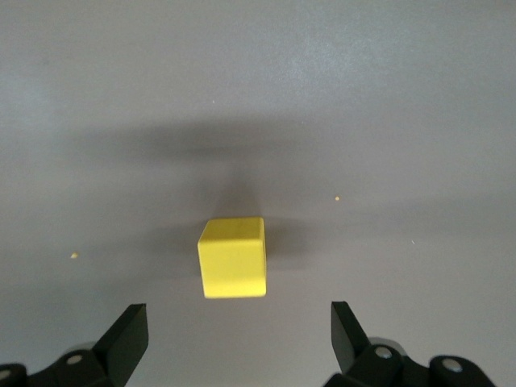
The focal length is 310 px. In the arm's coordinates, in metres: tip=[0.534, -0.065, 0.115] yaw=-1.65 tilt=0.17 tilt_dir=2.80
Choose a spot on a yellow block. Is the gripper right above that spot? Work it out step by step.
Yellow block: at (233, 257)
Spot straight below the gripper: (248, 247)
Offset right in the picture ≈ -0.011 m
Offset up in the picture ≈ -0.008 m
Picture right, in the arm's axes = (cos(yaw), sin(yaw)) = (cos(-1.65), sin(-1.65)) = (-0.079, -0.997)
Picture up, in the arm's axes = (-sin(yaw), cos(yaw)) = (0.997, -0.079)
Move = offset right × picture right + offset up × picture up = -0.011 × (-0.079, -0.997) + (-0.008) × (0.997, -0.079) = (-0.007, 0.012) m
Target = tip + move = (0.534, -0.065) + (-0.007, 0.012) = (0.527, -0.053) m
Distance to move = √((-0.007)² + 0.012²) = 0.014 m
Lined up (within 0.02 m)? 0.014 < 0.02, so yes
